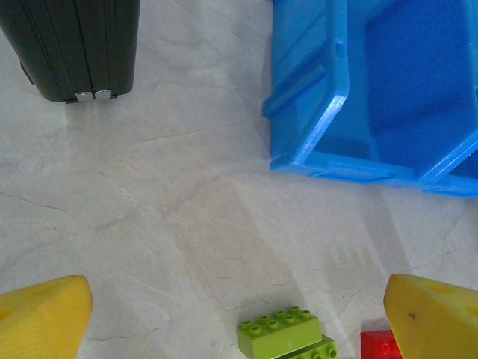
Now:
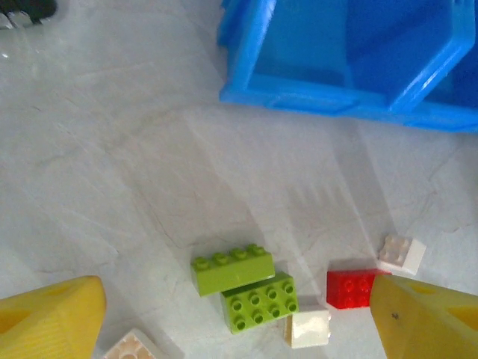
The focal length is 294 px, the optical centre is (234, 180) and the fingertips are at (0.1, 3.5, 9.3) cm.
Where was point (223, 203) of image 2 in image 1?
[267, 265]
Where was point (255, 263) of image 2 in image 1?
[304, 328]
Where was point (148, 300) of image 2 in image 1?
out of view
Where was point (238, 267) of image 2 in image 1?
[289, 332]
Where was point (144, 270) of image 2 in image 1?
[193, 335]
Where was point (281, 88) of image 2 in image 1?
[329, 162]
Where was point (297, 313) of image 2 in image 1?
out of view
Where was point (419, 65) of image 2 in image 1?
[445, 147]
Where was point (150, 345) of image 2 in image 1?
out of view
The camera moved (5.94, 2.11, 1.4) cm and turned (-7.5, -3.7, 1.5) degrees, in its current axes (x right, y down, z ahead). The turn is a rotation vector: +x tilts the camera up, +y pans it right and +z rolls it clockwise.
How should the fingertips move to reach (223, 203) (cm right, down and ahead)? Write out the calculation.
Same point in image 1: (267, 265)
Lens distortion: small
With the camera's turn undone = (267, 265) rotated by (7.5, 3.7, -1.5) degrees = (287, 224)
Parallax in x = 287 - 223 = 64 px
Pixels from centre = 287 - 234 = 53 px
Depth = (focal length * move right - pixels from centre * move ahead) / parallax = (294 * 5.94 - 53 * 1.4) / 64 = (1746.36 - 74.2) / 64 = 1672.16 / 64 = 26.1 cm
Right of the camera = (x - centre x) * depth / focal length = (223 - 234) * 26.1 / 294 = -1.0 cm
Down from the camera = (y - centre y) * depth / focal length = (203 - 180) * 26.1 / 294 = 2.0 cm
Offset = (right, down, depth) - fingertips = (-1.0, 2.0, 26.1) - (0.1, 3.5, 9.3) = (-1.1, -1.5, 16.8) cm
Between the fingers? no
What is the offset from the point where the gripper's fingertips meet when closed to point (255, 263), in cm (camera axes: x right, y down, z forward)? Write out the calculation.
Same point in image 1: (304, 328)
Lens distortion: small
With the camera's turn undone = (304, 328) rotated by (7.5, 3.7, -1.5) degrees = (323, 283)
Parallax in x = 323 - 255 = 68 px
Pixels from centre = 323 - 234 = 89 px
Depth = (focal length * move right - pixels from centre * move ahead) / parallax = (294 * 5.94 - 89 * 1.4) / 68 = (1746.36 - 124.6) / 68 = 1621.76 / 68 = 23.8 cm
Right of the camera = (x - centre x) * depth / focal length = (255 - 234) * 23.8 / 294 = 1.7 cm
Down from the camera = (y - centre y) * depth / focal length = (263 - 180) * 23.8 / 294 = 6.7 cm
Offset = (right, down, depth) - fingertips = (1.7, 6.7, 23.8) - (0.1, 3.5, 9.3) = (1.6, 3.2, 14.5) cm
Between the fingers? no
